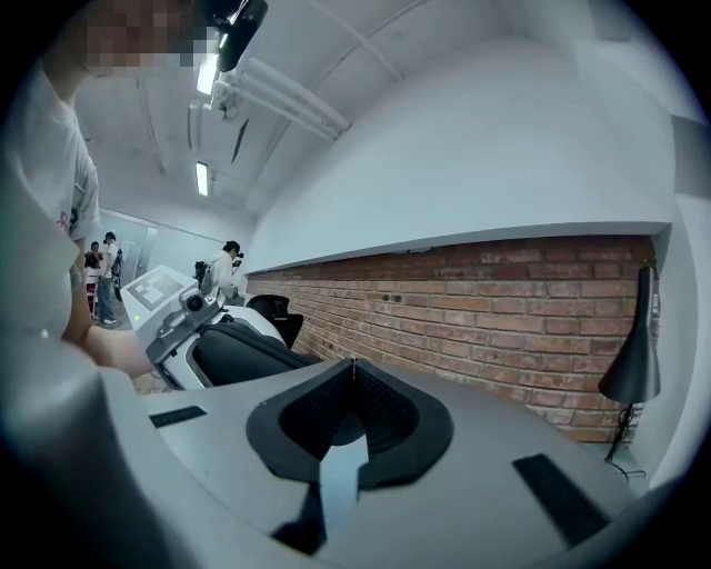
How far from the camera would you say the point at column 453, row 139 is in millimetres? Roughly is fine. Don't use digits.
five hundred sixty-seven millimetres
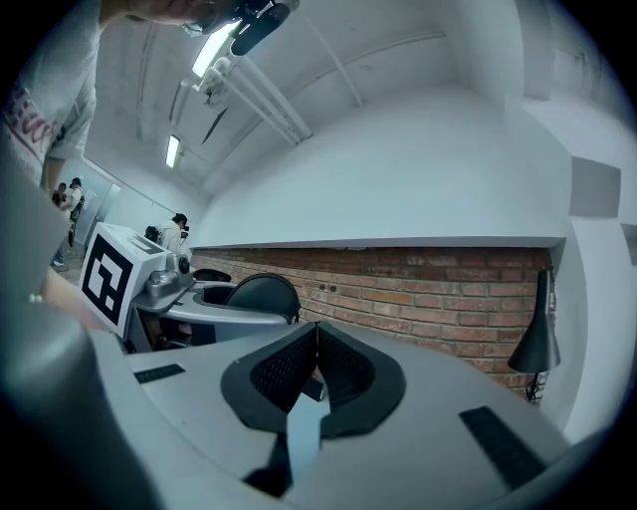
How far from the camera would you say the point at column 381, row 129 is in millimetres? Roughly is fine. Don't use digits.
nine hundred twenty-six millimetres
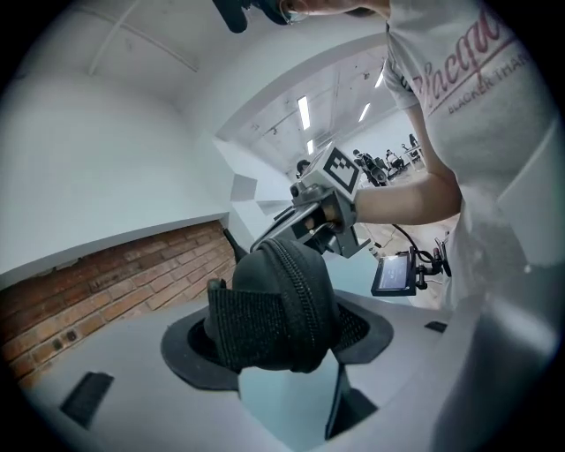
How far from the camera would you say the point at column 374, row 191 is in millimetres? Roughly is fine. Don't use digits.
one hundred eighty-three millimetres
